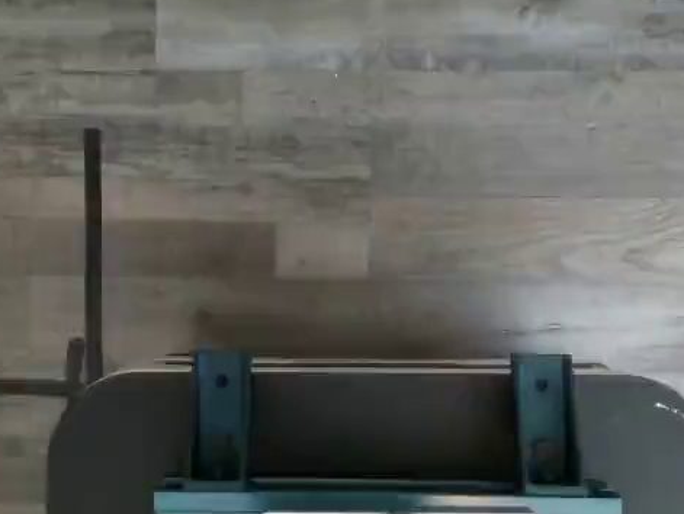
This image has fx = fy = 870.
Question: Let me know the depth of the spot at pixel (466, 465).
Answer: 0.664m

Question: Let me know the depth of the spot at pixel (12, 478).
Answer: 0.996m

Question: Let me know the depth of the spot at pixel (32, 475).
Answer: 0.996m

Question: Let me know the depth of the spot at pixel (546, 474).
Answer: 0.629m

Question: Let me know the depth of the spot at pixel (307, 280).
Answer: 0.990m

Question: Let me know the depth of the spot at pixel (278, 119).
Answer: 0.990m

